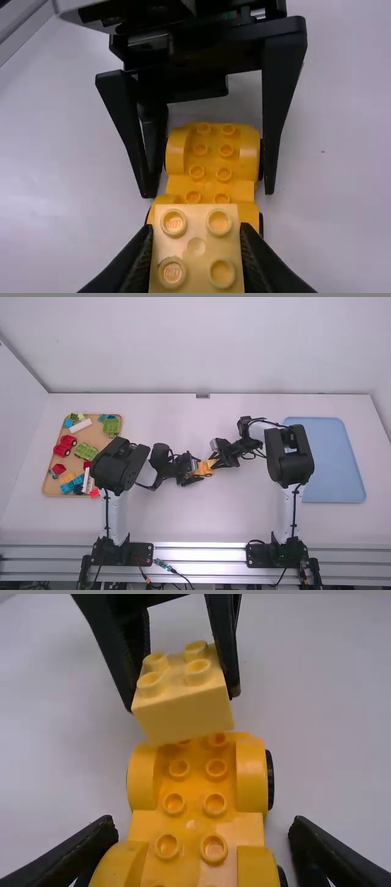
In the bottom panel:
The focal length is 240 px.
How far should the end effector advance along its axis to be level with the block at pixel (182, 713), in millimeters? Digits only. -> 8
